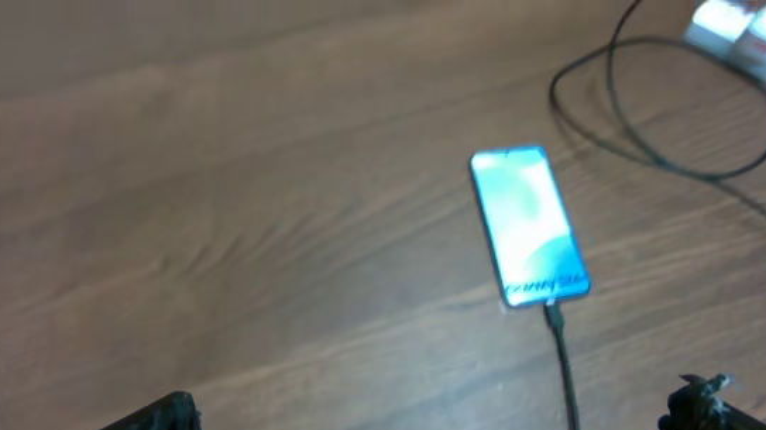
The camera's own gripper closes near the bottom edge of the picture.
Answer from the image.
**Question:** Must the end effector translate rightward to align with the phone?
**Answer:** yes

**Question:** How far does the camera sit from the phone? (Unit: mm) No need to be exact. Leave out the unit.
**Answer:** 402

